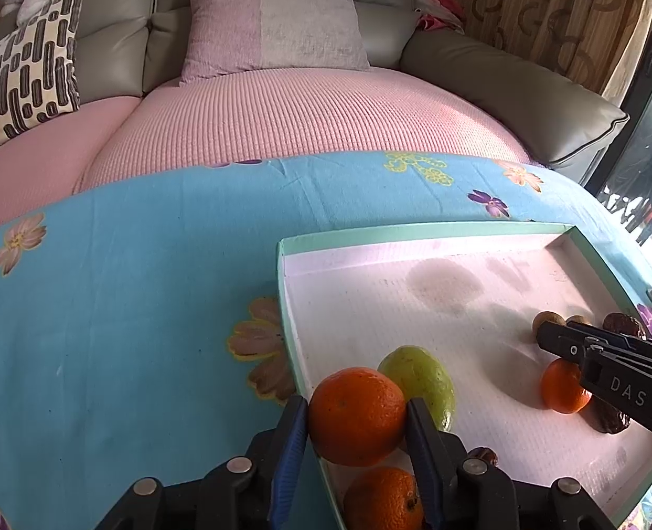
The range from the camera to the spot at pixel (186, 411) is 0.145 meters.
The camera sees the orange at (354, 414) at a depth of 0.099 meters.
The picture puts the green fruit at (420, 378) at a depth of 0.128 meters.
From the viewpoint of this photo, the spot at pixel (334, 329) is 0.184 meters away.
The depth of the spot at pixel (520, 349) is 0.184 meters.
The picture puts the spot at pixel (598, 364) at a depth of 0.096 meters.
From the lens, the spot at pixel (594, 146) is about 0.466 meters away.
